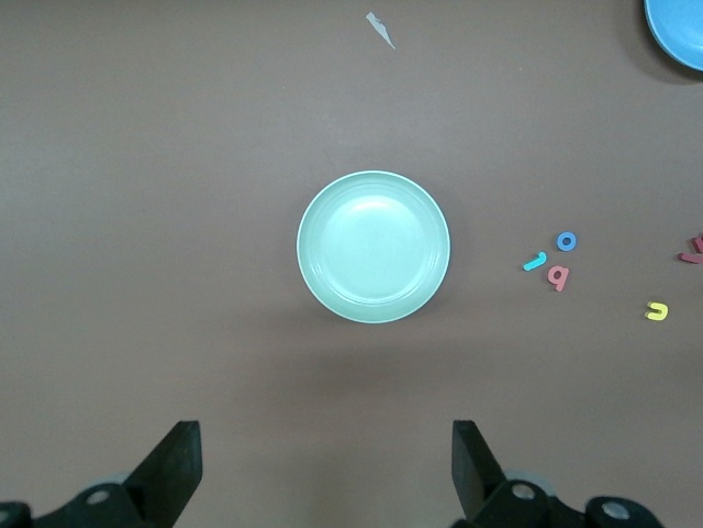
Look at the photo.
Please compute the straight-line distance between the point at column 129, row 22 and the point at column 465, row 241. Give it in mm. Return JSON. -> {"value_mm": 521}
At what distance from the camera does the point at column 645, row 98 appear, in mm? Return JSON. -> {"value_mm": 533}
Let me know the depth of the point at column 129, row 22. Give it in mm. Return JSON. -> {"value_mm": 543}
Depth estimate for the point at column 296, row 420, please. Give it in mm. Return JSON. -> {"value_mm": 617}
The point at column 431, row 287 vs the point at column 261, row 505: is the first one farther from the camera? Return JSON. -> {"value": false}
